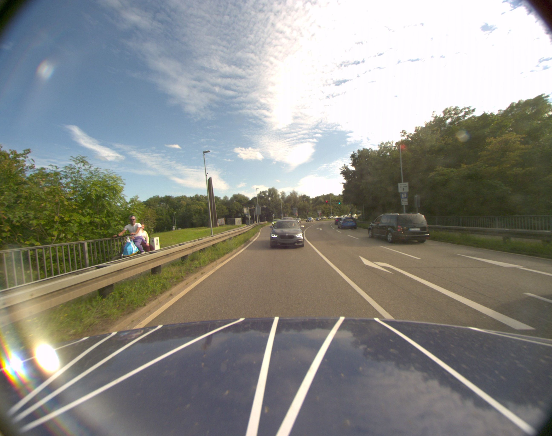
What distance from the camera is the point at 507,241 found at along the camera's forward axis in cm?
790

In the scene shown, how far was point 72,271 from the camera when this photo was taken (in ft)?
18.8

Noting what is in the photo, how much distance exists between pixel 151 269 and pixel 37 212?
210 inches

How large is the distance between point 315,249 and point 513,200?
13.3 metres

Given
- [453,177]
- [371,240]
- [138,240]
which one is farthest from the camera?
[453,177]

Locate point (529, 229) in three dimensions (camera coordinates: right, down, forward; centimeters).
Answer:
(1381, 51, 1061)

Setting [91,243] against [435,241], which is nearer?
[91,243]

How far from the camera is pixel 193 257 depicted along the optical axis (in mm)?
6371

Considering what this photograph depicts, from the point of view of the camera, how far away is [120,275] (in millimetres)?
3319

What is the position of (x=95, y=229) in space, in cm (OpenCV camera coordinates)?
(-672, 34, 719)

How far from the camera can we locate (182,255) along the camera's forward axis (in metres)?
5.45

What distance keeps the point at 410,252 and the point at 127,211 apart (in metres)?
12.2

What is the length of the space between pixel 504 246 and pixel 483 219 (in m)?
7.38

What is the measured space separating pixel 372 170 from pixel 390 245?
773 inches

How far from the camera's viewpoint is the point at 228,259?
7.74 m

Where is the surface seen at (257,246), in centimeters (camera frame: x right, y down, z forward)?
(-115, 154, 1118)

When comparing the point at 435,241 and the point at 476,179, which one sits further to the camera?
the point at 476,179

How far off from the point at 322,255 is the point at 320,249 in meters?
1.57

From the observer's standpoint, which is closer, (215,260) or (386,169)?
(215,260)

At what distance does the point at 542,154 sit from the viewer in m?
12.2

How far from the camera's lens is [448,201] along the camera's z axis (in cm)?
1967

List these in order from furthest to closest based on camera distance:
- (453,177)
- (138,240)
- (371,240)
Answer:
(453,177), (371,240), (138,240)

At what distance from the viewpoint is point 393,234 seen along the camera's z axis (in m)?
10.3
